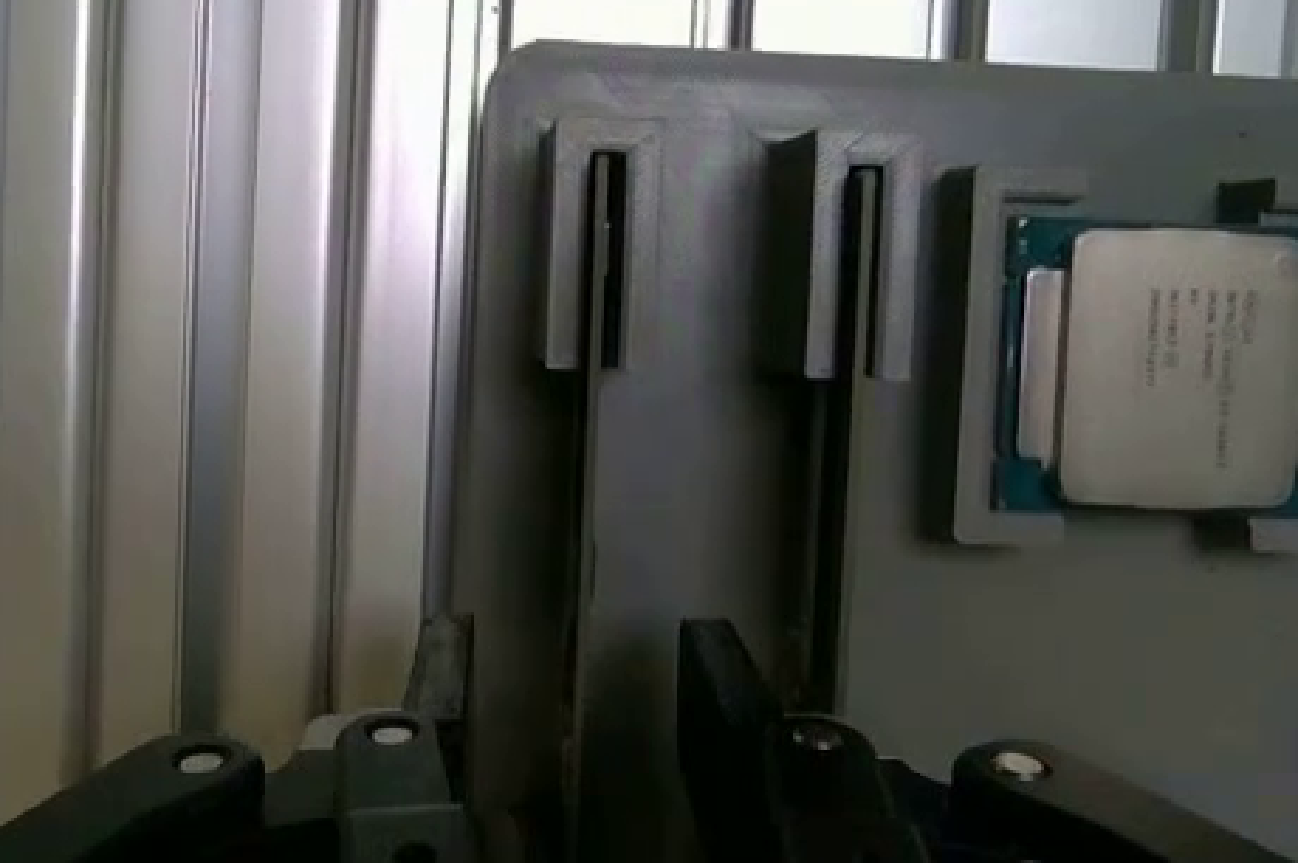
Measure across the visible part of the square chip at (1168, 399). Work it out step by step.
True size ≈ 4.3 cm
Opposite edges: (1164, 509), (1175, 227)
Size in the image = √((1175 − 1164)² + (509 − 227)²) = 282 px
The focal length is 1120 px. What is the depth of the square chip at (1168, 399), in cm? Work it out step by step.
Distance = focal length × true size ÷ size in the image = 1120 × 4.3 ÷ 282 = 17.1 cm
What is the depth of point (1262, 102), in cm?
17.8
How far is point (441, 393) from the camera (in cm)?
18.2
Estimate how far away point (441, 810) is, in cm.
9.2
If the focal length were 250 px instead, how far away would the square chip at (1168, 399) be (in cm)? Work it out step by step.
Distance = focal length × true size ÷ size in the image = 250 × 4.3 ÷ 282 = 3.8 cm
